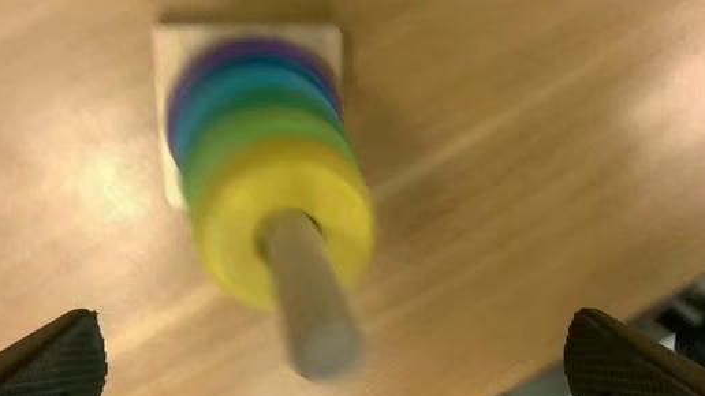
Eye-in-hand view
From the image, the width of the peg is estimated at 14 millimeters.
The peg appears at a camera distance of 102 millimeters.
